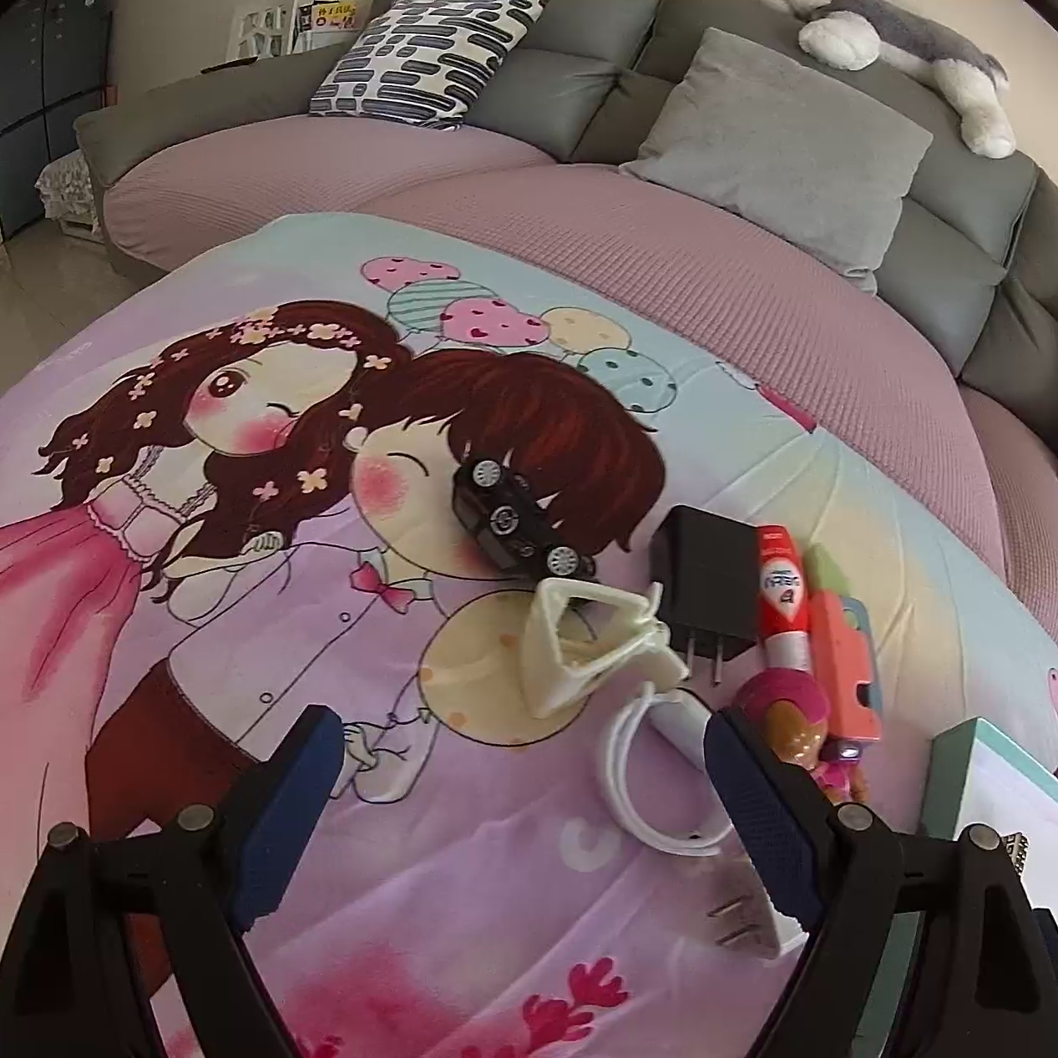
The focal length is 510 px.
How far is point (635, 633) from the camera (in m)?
0.15
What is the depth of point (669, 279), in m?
0.39
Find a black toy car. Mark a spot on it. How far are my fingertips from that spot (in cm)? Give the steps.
Where the fingertips would meet: pixel (519, 708), depth: about 13.1 cm
Black toy car: pixel (497, 507), depth: about 18.5 cm
Forward = object depth - fingertip depth = 18.5 - 13.1 = 5.4 cm
Right of the fingertips: about -0.8 cm
Down from the fingertips: about -5.9 cm
Straight-line distance = sqrt(forward^2 + right^2 + down^2) = sqrt(5.4^2 + (-0.8)^2 + (-5.9)^2) = 8.0 cm
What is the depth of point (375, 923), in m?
0.13
